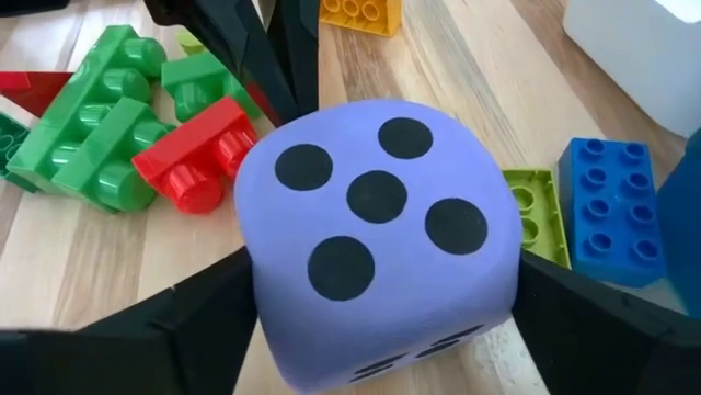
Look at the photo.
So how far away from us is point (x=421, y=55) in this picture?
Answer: Roughly 24.1 centimeters.
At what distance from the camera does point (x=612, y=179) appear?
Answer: Roughly 15.7 centimeters.
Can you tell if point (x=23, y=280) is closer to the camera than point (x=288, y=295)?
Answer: No.
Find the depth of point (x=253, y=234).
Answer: Roughly 9.3 centimeters.
